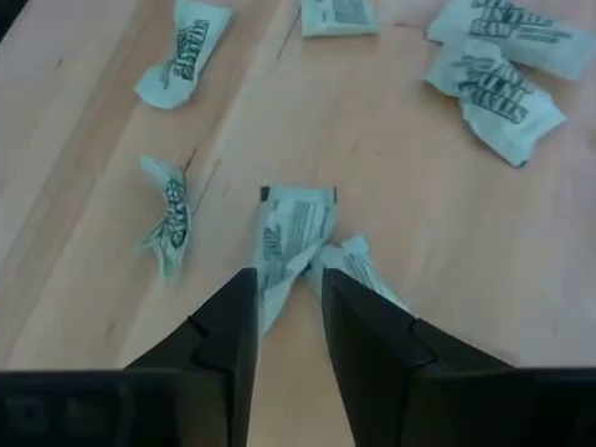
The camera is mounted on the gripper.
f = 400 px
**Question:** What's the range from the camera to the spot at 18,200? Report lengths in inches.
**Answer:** 6.7in

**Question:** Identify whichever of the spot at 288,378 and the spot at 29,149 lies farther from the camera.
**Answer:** the spot at 29,149

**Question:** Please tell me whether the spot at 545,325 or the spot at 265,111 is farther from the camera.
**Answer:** the spot at 265,111

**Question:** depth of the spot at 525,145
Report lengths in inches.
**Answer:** 6.3in

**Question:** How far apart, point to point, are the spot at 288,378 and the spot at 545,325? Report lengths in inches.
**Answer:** 3.5in

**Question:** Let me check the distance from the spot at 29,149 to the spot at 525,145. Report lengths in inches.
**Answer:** 8.3in

